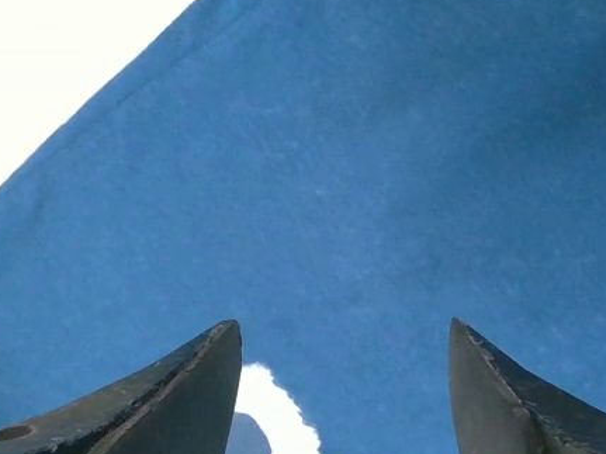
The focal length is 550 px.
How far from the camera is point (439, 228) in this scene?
0.22 metres

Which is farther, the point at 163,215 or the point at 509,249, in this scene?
the point at 163,215

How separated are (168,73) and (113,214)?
0.07 m

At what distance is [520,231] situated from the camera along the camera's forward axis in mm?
209

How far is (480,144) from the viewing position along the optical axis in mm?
205

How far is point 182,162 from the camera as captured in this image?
24.3cm

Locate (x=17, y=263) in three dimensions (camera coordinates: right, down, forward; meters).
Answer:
(-0.139, 0.019, 0.284)

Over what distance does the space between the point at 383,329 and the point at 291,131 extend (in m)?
0.09

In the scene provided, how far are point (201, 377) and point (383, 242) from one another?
0.416 feet

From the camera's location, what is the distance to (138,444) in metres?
0.08

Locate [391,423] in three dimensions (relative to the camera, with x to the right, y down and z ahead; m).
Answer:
(0.041, 0.092, 0.250)

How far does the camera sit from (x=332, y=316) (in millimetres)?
244

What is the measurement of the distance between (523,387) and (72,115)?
22.5 centimetres

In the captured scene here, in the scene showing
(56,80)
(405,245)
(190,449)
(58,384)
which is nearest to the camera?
(190,449)

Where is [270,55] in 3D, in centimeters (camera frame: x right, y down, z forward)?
(-1.2, -6.5, 21.8)

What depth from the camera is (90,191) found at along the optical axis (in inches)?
10.22

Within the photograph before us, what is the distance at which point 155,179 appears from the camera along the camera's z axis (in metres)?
0.25

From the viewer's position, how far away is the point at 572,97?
0.19m

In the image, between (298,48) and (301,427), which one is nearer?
(298,48)

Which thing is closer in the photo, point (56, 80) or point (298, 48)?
point (298, 48)

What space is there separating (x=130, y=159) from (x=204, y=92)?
0.05m

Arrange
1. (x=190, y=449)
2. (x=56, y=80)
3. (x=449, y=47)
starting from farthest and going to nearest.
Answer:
(x=56, y=80)
(x=449, y=47)
(x=190, y=449)

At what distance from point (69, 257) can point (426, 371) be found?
0.579 ft
